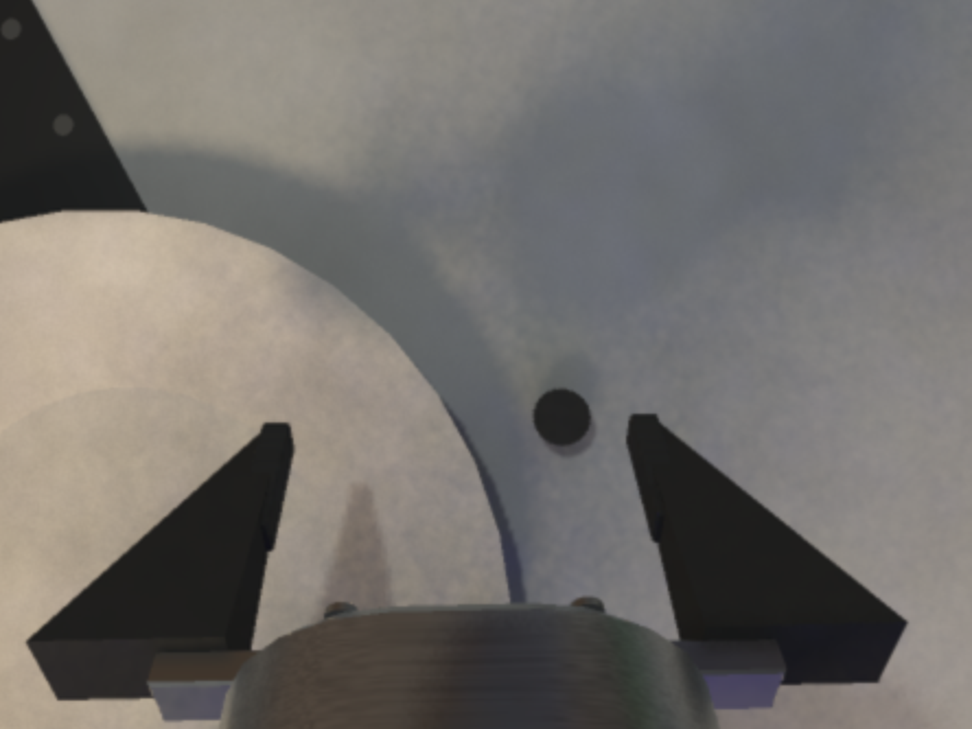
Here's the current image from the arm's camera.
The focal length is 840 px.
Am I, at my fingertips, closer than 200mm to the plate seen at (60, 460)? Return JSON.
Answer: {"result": true}
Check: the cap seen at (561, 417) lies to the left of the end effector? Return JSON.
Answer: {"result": false}
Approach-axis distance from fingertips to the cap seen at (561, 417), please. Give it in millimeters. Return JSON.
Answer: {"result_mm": 36}
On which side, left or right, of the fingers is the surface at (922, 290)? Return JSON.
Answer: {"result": "right"}
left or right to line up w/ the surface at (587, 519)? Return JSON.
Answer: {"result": "right"}
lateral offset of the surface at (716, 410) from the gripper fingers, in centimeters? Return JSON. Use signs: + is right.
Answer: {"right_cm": 7.1}
